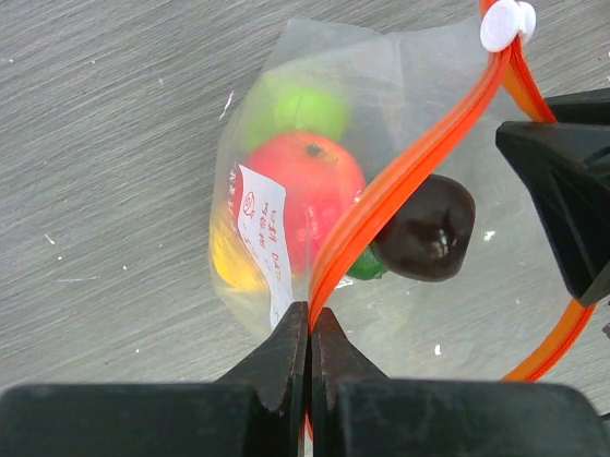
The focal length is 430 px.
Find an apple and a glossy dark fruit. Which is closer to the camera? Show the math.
Apple: at (280, 106), depth ≈ 33.5 cm
Glossy dark fruit: at (423, 242), depth ≈ 24.0 cm
Depths: 24.0 < 33.5
Answer: glossy dark fruit
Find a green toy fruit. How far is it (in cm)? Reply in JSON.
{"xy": [368, 267], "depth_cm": 28.4}
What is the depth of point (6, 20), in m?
0.33
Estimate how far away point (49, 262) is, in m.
0.36
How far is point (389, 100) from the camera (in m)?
0.34
